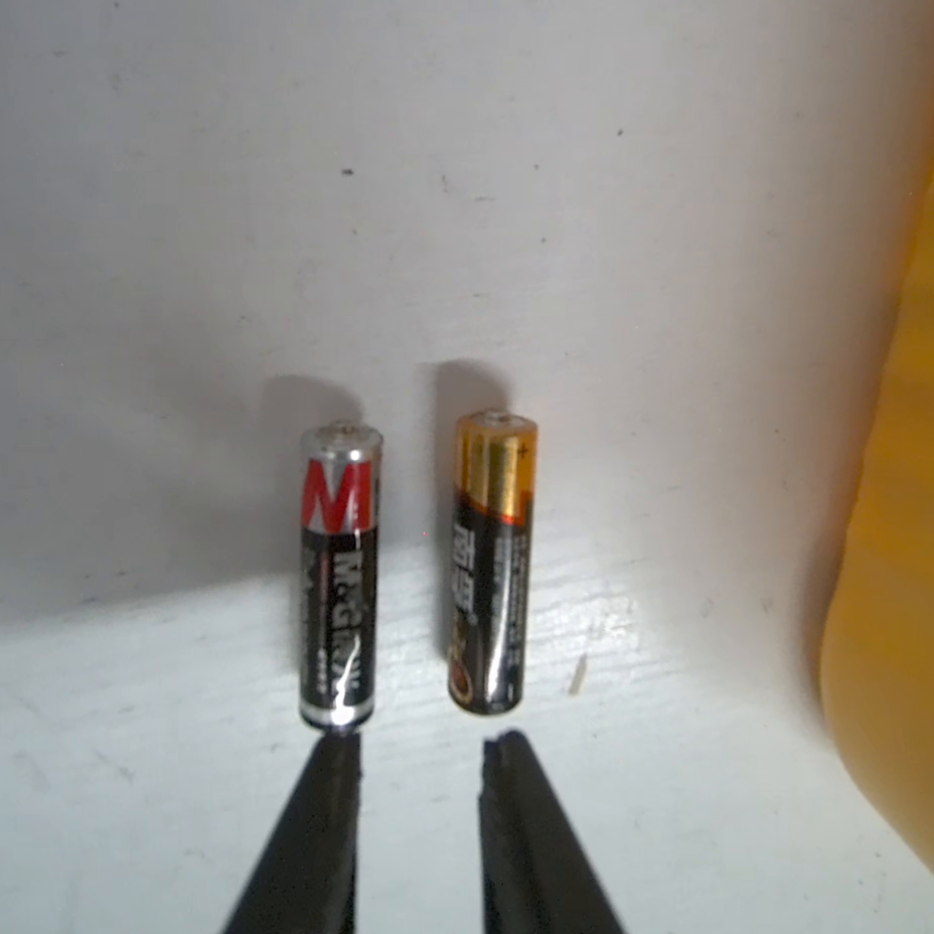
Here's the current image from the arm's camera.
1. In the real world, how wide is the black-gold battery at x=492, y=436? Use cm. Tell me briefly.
A gripper closing on the black-gold battery at x=492, y=436 needs an opening of about 1.3 centimetres.
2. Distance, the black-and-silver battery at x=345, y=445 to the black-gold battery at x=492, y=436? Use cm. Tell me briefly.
From the black-and-silver battery at x=345, y=445 to the black-gold battery at x=492, y=436 it is 2.4 centimetres.
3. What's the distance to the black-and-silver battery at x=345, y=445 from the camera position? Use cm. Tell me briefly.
Looking through the camera, the black-and-silver battery at x=345, y=445 is about 10.7 centimetres away.
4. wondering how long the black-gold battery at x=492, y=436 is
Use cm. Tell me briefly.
The actual length of the black-gold battery at x=492, y=436 is close to 5.0 centimetres.
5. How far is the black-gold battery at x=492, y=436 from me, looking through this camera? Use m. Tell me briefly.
Measured from the camera, the black-gold battery at x=492, y=436 is 0.112 metres away.
